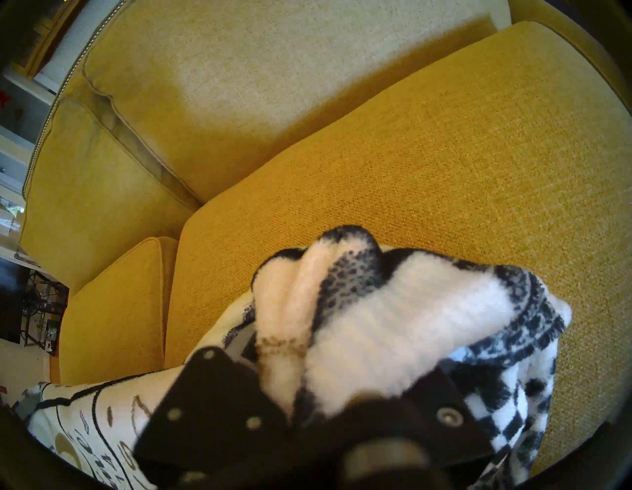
Input: camera-to-surface at column 141, row 332 minus camera-to-surface at column 346, row 43?
A) 0.038 meters B) 0.070 meters
Output: B
Input: Depth estimate for the surface at column 110, row 247, please.
A) 2.178 meters B) 1.292 meters C) 0.455 meters D) 0.767 meters
Output: C
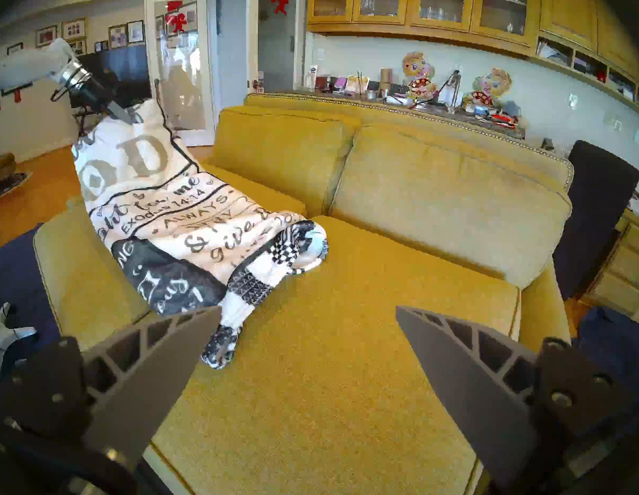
Input: camera-to-surface at column 408, row 106 minus camera-to-surface at column 449, row 311?
A) 0.579 meters B) 2.218 meters C) 1.133 meters
Output: C
Input: Depth estimate for the surface at column 349, row 355, please.
A) 0.382 meters B) 0.229 meters
Output: A
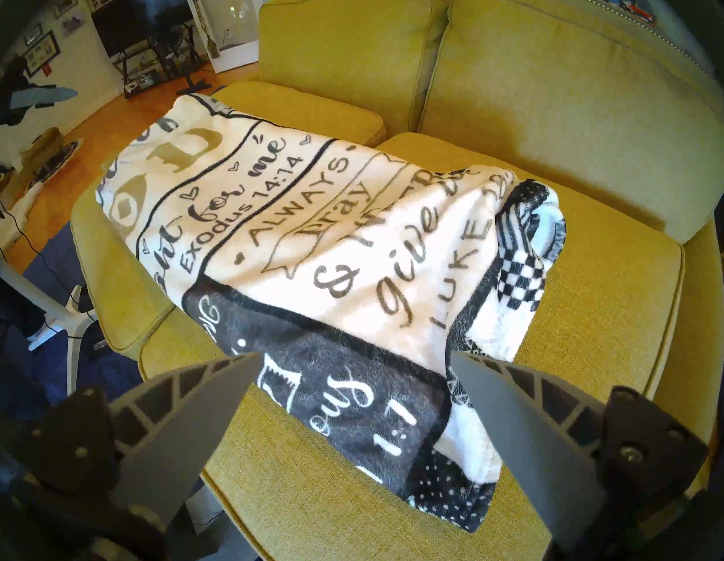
Input: camera-to-surface at column 286, row 532 minus camera-to-surface at column 184, row 386?
A) 0.156 meters B) 0.247 meters
Output: A
Input: Depth estimate for the surface at column 202, row 408, please.
A) 0.075 meters B) 0.030 meters C) 0.047 meters
Output: A
